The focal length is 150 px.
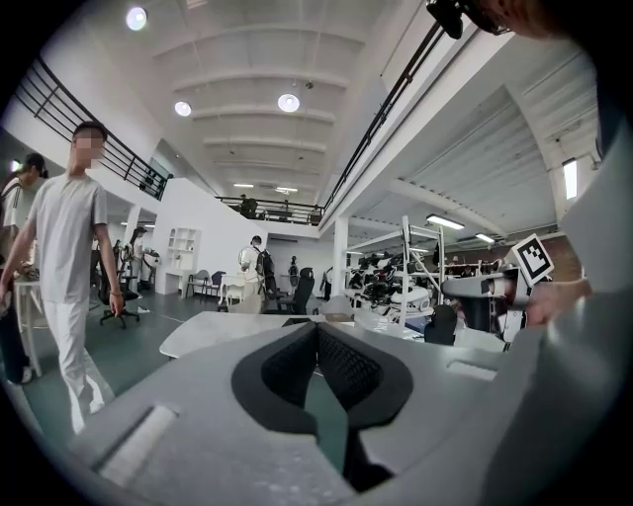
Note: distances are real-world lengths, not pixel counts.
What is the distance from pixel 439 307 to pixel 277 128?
706.3cm

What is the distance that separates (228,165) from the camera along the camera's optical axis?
665.0 centimetres

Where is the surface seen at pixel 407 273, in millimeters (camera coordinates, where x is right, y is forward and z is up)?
(886, 1289, -227)

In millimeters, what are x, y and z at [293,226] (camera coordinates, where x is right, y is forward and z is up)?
(-858, 5730, 890)

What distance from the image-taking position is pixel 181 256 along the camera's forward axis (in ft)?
11.401

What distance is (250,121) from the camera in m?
4.400

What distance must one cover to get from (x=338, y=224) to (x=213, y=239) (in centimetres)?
354.9

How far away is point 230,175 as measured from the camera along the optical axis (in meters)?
7.493

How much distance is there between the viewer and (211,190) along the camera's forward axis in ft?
22.451

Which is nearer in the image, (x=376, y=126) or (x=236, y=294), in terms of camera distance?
(x=376, y=126)

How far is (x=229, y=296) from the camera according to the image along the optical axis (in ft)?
11.367

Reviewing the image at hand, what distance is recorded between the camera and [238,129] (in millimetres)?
4734

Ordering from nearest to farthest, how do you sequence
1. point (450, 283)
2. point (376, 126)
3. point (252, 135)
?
point (450, 283), point (376, 126), point (252, 135)

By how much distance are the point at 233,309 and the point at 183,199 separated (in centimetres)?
454.5

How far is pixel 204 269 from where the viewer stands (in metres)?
3.689

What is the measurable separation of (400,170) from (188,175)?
853.9 cm

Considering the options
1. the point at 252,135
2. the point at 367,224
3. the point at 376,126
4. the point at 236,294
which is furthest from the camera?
the point at 252,135

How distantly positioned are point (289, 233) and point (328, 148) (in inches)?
155.49

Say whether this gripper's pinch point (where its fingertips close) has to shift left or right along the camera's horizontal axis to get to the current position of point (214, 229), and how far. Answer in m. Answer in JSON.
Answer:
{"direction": "left", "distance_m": 2.968}

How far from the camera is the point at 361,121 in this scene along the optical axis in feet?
11.504

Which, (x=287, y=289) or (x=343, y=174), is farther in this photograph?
(x=287, y=289)

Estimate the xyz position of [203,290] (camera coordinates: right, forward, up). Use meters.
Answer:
(-3.078, 3.476, -1.117)

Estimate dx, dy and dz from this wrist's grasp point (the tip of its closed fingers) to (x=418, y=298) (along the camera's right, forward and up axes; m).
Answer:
(1.105, 1.268, -0.479)

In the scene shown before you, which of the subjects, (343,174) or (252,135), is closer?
(343,174)

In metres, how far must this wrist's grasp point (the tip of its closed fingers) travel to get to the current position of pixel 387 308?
1.742

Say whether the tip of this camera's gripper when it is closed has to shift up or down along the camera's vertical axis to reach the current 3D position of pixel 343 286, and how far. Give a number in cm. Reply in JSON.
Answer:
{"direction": "down", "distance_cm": 77.1}

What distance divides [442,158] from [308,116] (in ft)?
15.885
